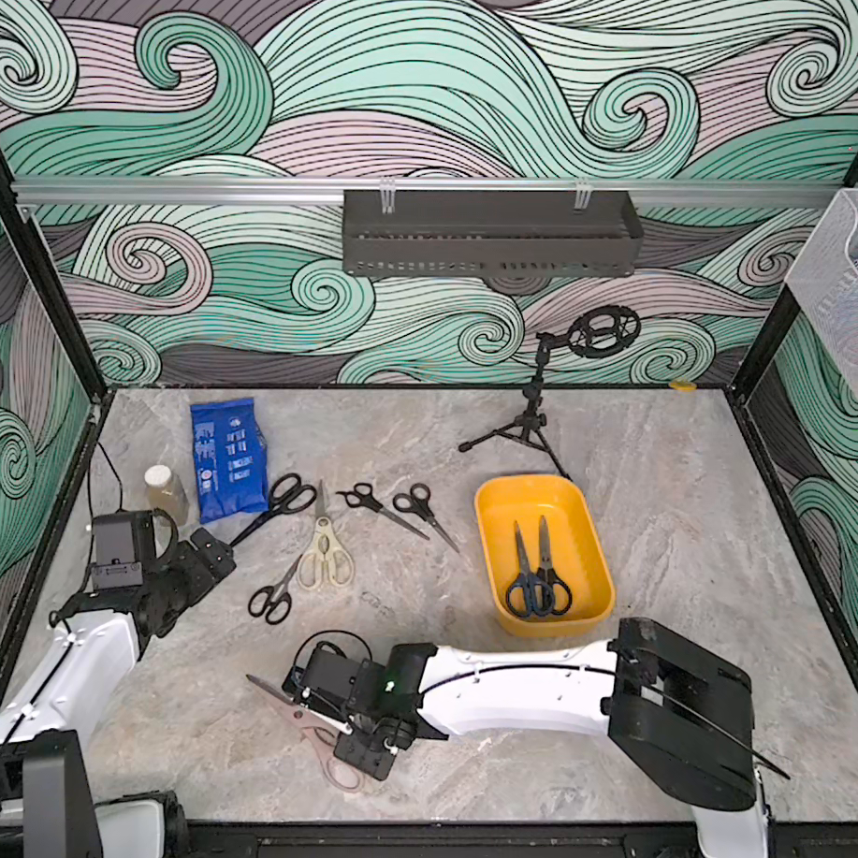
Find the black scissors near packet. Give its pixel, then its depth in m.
(287, 495), 1.078 m
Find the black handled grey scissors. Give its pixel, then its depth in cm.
(274, 603), 95.9 cm
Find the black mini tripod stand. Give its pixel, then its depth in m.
(606, 331), 0.920 m
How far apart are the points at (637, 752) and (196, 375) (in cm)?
101.8
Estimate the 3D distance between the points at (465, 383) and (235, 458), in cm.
45.9
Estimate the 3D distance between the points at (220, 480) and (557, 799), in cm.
64.6
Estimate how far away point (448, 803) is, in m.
0.80
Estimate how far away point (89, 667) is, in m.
0.53
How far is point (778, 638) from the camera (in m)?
0.93
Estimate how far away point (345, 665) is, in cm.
66.8
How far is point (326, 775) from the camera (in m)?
0.81
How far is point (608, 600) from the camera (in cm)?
89.7
